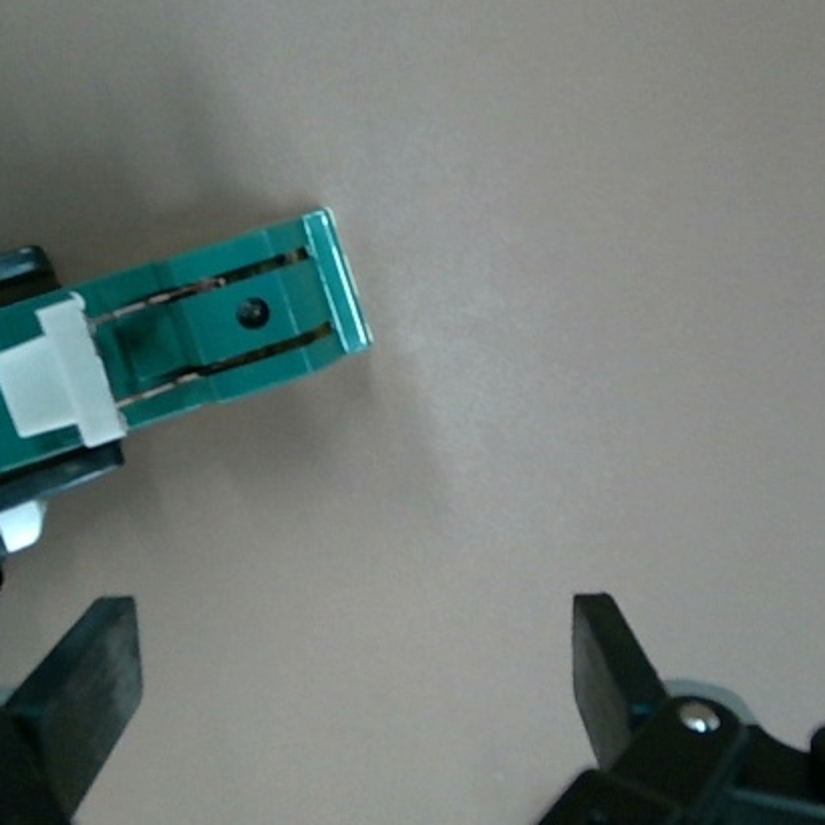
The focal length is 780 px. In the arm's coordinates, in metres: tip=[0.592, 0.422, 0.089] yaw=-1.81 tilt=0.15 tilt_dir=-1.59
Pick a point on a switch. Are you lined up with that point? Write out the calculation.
Switch: pixel (161, 353)
Where the gripper would land: (326, 499)
Error right in the image: about -0.046 m
Error up in the image: about 0.054 m
Image right, in the arm's axes = (cos(yaw), sin(yaw)) = (cos(-1.81), sin(-1.81)) = (-0.237, -0.972)
Image up, in the arm's axes = (-sin(yaw), cos(yaw)) = (0.972, -0.237)
Move = error right * image right + error up * image up = -0.046 * (-0.237, -0.972) + 0.054 * (0.972, -0.237) = (0.063, 0.032) m
Target = tip + move = (0.592, 0.422) + (0.063, 0.032) = (0.655, 0.454) m
Distance to move = sqrt(0.063^2 + 0.032^2) = 0.071 m
Lined up (within 0.02 m)? 0.071 >= 0.02, so no
